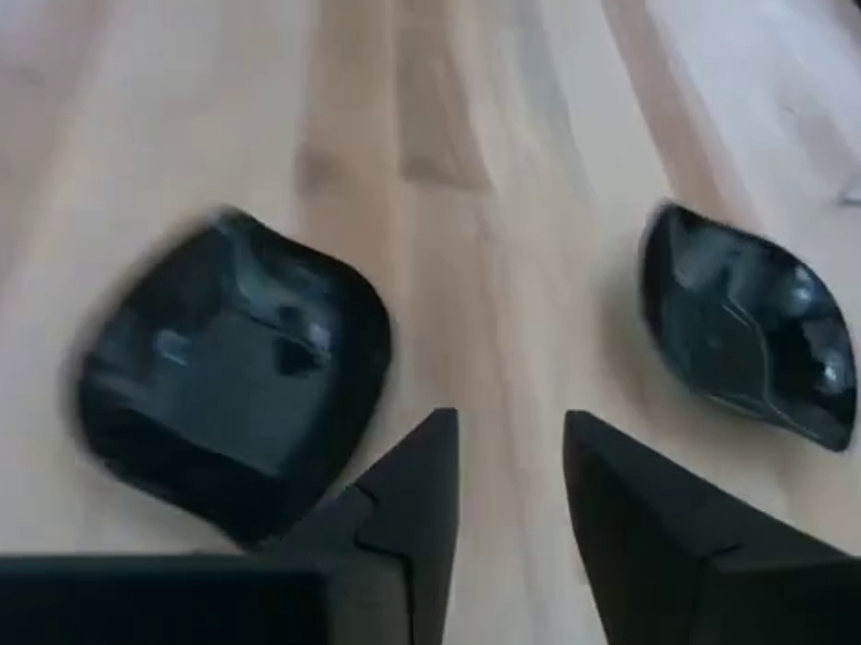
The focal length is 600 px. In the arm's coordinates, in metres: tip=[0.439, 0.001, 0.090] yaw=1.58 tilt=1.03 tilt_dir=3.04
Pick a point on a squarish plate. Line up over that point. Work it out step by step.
Squarish plate: pixel (227, 375)
Spot straight below the gripper: (439, 568)
Error right in the picture ≈ -0.071 m
Error up in the picture ≈ 0.052 m
Picture right, in the arm's axes = (cos(yaw), sin(yaw)) = (cos(1.58), sin(1.58)) = (-0.009, 1.000)
Picture up, in the arm's axes = (-sin(yaw), cos(yaw)) = (-1.000, -0.009)
Move = error right × picture right + error up × picture up = -0.071 × (-0.009, 1.000) + 0.052 × (-1.000, -0.009) = (-0.051, -0.071) m
New position = tip + move = (0.439, 0.001) + (-0.051, -0.071) = (0.388, -0.070) m
Distance to move = √((-0.051)² + (-0.071)²) = 0.087 m
Lined up already (within 0.02 m)? 0.087 ≥ 0.02, so no
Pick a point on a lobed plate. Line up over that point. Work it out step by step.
Lobed plate: pixel (748, 348)
Spot straight below the gripper: (439, 568)
Error right in the picture ≈ 0.109 m
Error up in the picture ≈ 0.076 m
Picture right, in the arm's axes = (cos(yaw), sin(yaw)) = (cos(1.58), sin(1.58)) = (-0.009, 1.000)
Picture up, in the arm's axes = (-sin(yaw), cos(yaw)) = (-1.000, -0.009)
Move = error right × picture right + error up × picture up = 0.109 × (-0.009, 1.000) + 0.076 × (-1.000, -0.009) = (-0.077, 0.108) m
New position = tip + move = (0.439, 0.001) + (-0.077, 0.108) = (0.362, 0.109) m
Distance to move = √((-0.077)² + 0.108²) = 0.133 m
Lined up already (within 0.02 m)? 0.133 ≥ 0.02, so no
